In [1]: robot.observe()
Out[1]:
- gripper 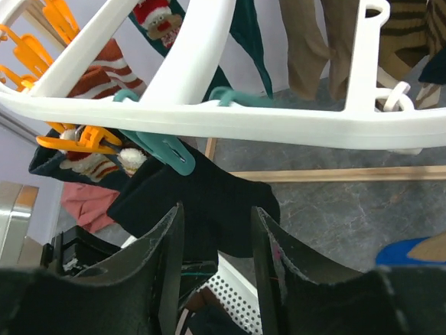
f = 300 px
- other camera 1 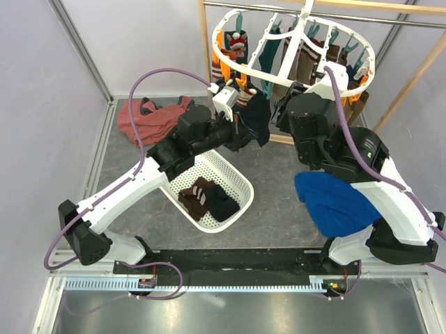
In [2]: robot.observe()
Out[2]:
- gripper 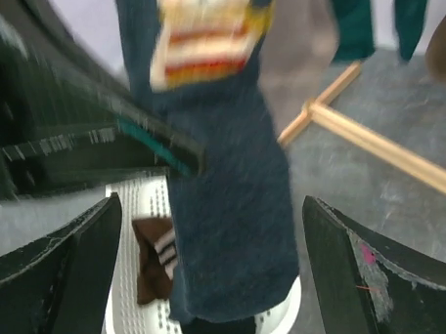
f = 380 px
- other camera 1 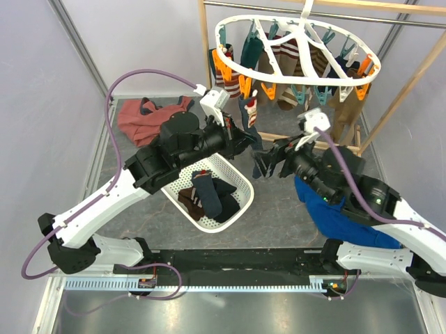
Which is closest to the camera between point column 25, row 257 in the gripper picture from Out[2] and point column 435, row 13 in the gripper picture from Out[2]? point column 25, row 257 in the gripper picture from Out[2]
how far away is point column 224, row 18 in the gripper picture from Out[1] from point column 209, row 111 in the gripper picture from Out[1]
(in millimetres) 70
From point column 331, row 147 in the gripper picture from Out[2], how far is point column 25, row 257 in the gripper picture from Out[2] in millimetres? 587
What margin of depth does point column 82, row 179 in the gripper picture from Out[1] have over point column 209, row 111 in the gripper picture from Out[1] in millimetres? 169
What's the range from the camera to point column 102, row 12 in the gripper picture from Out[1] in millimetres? 199
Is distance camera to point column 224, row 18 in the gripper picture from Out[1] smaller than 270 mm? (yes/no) yes
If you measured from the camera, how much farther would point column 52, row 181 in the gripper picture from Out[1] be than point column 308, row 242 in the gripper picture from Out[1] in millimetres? 362
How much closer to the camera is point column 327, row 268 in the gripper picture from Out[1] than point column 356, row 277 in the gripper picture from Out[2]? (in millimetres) 21
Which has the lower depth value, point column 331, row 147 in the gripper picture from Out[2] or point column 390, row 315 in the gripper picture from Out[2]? point column 390, row 315 in the gripper picture from Out[2]
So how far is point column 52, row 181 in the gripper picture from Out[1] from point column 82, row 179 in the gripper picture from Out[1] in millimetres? 757
